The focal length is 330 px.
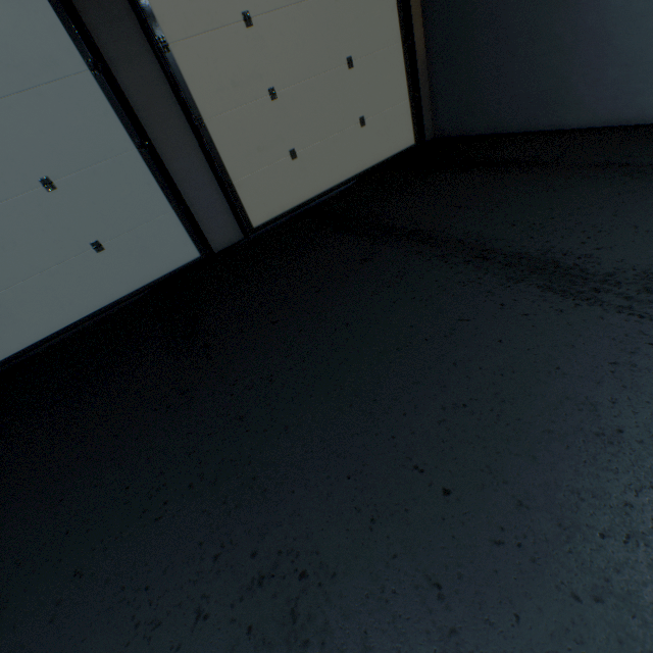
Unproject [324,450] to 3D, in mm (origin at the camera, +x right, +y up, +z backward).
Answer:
(-6, -455, -1198)

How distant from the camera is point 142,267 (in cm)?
297

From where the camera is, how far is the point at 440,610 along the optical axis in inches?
30.6

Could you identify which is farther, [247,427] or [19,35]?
[19,35]

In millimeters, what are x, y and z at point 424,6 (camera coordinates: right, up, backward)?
(1010, 3282, -3350)

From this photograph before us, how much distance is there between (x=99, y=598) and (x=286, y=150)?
341 centimetres

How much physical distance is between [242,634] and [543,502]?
2.86 feet

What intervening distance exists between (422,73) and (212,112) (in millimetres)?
2477

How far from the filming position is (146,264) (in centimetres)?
297

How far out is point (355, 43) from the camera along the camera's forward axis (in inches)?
125

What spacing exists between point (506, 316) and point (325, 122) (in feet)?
9.46

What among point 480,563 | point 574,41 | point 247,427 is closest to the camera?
point 480,563

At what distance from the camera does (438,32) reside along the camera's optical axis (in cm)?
338

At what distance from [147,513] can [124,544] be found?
106mm

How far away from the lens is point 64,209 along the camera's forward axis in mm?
2533

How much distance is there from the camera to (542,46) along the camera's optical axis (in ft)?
9.05

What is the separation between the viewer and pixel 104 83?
7.79 ft

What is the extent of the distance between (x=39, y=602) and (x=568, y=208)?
3.01 m

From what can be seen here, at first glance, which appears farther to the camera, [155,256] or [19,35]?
[155,256]

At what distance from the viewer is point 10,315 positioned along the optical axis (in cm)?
262

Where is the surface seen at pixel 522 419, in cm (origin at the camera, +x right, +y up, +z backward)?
(64, -30, -106)

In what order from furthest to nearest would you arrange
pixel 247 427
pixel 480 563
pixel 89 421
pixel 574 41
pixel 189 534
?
pixel 574 41 > pixel 89 421 > pixel 247 427 > pixel 189 534 > pixel 480 563

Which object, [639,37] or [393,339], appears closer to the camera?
[393,339]
